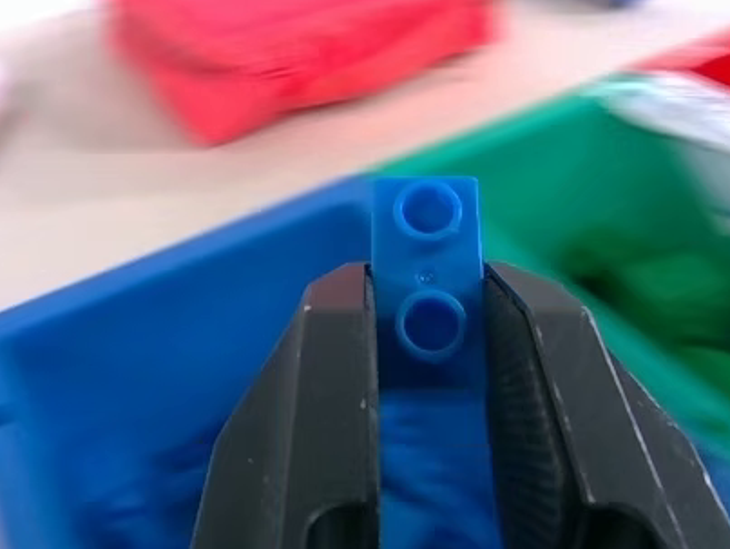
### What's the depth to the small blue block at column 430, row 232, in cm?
Approximately 9.2 cm.

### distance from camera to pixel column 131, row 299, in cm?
18.9 cm, roughly.

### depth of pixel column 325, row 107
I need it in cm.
The depth is 43.1 cm.

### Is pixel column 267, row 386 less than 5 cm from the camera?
no

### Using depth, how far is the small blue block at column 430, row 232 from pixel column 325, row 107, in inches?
Close to 13.9 in.

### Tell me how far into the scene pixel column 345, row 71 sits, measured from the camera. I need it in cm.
The depth is 40.6 cm.

